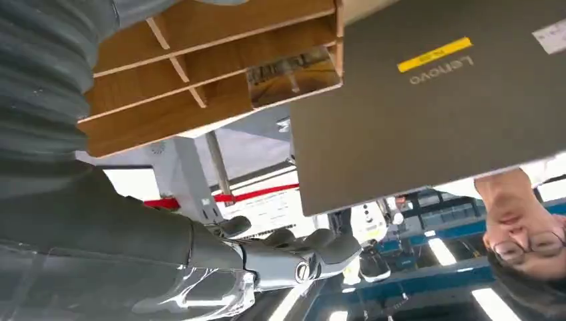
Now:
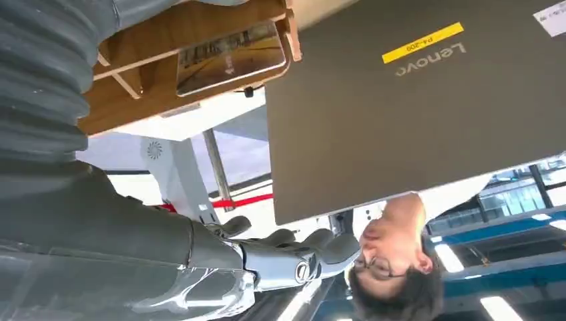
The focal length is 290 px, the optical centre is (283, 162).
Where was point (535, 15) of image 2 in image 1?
[534, 34]
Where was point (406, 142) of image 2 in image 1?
[421, 142]
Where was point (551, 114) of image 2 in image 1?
[546, 121]
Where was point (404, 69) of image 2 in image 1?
[418, 78]
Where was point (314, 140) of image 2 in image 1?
[337, 140]
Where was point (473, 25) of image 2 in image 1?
[481, 40]
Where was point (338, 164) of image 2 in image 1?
[360, 161]
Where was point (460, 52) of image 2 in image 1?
[468, 64]
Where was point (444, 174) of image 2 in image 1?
[455, 171]
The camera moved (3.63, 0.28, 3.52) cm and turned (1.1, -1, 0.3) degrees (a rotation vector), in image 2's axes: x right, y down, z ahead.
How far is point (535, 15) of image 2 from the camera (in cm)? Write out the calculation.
In image 1: (534, 34)
Lens distortion: small
Without the rotation = (534, 34) rotated by (-1.1, 1, -0.3) degrees = (540, 37)
Disparity in y = 37 − 15 = 22 px
Pixels from centre = 37 − 162 = -125 px
Depth = (focal length × move down − pixels from centre × move ahead) ÷ disparity = (290 × 0.28 − (-125) × 3.52) ÷ 22 = (81.2 − (-440)) ÷ 22 = 521.2 ÷ 22 = 23.7 cm
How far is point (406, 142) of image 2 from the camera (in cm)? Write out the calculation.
In image 1: (421, 142)
Lens distortion: small
Without the rotation = (421, 142) rotated by (-1.1, 1, -0.3) degrees = (427, 147)
Disparity in x = 427 − 406 = 21 px
Pixels from centre = 427 − 283 = 144 px
Depth = (focal length × move right − pixels from centre × move ahead) ÷ disparity = (290 × 3.63 − 144 × 3.52) ÷ 21 = (1052.7 − 506.88) ÷ 21 = 545.82 ÷ 21 = 26.0 cm
